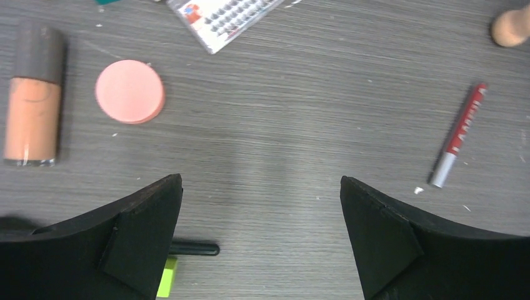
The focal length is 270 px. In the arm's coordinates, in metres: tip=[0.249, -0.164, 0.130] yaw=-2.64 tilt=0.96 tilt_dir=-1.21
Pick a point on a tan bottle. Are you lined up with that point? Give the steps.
Tan bottle: pixel (32, 126)
Going straight down, the gripper lands at: (239, 178)
Offset right in the image ≈ -0.167 m
Offset up in the image ≈ 0.041 m
Image right, in the arm's axes = (cos(yaw), sin(yaw)) = (cos(-2.64), sin(-2.64)) = (-0.877, -0.481)
Image up, in the arm's axes = (-sin(yaw), cos(yaw)) = (0.481, -0.877)
Move = offset right · image right + offset up · image up = -0.167 · (-0.877, -0.481) + 0.041 · (0.481, -0.877) = (0.166, 0.044) m
Goal = tip + move = (0.249, -0.164) + (0.166, 0.044) = (0.415, -0.120) m
Length of the move = √(0.166² + 0.044²) = 0.172 m
Lined up (within 0.02 m)? 0.172 ≥ 0.02, so no
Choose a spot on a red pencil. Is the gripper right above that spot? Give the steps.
Red pencil: pixel (474, 101)
Going straight down, the gripper lands at: (239, 178)
Offset right in the image ≈ 0.258 m
Offset up in the image ≈ 0.084 m
Image right, in the arm's axes = (cos(yaw), sin(yaw)) = (cos(-2.64), sin(-2.64)) = (-0.877, -0.481)
Image up, in the arm's axes = (-sin(yaw), cos(yaw)) = (0.481, -0.877)
Move = offset right · image right + offset up · image up = 0.258 · (-0.877, -0.481) + 0.084 · (0.481, -0.877) = (-0.186, -0.198) m
Goal = tip + move = (0.249, -0.164) + (-0.186, -0.198) = (0.063, -0.362) m
Length of the move = √((-0.186)² + (-0.198)²) = 0.272 m
Lined up (within 0.02 m)? 0.272 ≥ 0.02, so no
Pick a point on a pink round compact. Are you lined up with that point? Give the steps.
Pink round compact: pixel (129, 87)
Going straight down, the gripper lands at: (239, 178)
Offset right in the image ≈ -0.098 m
Offset up in the image ≈ 0.079 m
Image right, in the arm's axes = (cos(yaw), sin(yaw)) = (cos(-2.64), sin(-2.64)) = (-0.877, -0.481)
Image up, in the arm's axes = (-sin(yaw), cos(yaw)) = (0.481, -0.877)
Move = offset right · image right + offset up · image up = -0.098 · (-0.877, -0.481) + 0.079 · (0.481, -0.877) = (0.124, -0.022) m
Goal = tip + move = (0.249, -0.164) + (0.124, -0.022) = (0.373, -0.186) m
Length of the move = √(0.124² + (-0.022)²) = 0.126 m
Lined up (within 0.02 m)? 0.126 ≥ 0.02, so no
